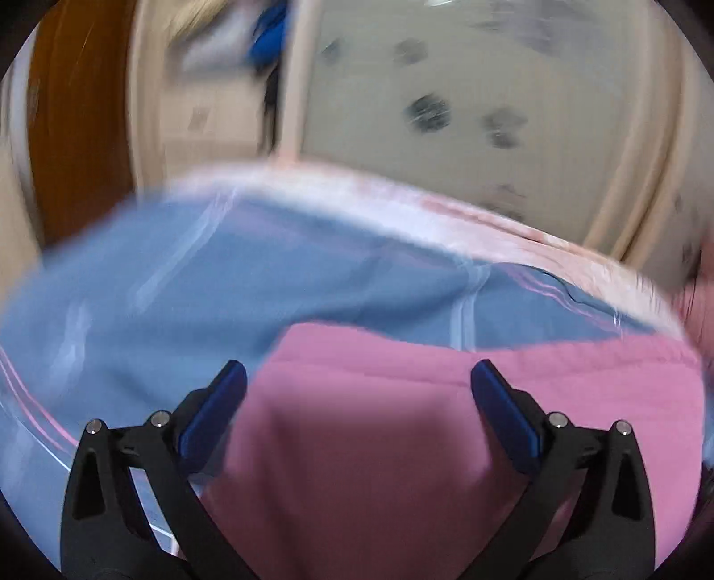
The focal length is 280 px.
range to the blue cover at (178, 290)	0.20m
the point at (284, 60) observed depth	0.42m
the blue cover at (178, 290) / the point at (298, 319) distance	0.12m
measured depth of the point at (298, 319)	0.20m
depth to the point at (441, 88)	0.41m
the point at (387, 311) distance from lens	0.22m
the point at (204, 89) observed depth	0.52m
the point at (387, 311)–the point at (446, 214) distance	0.35m
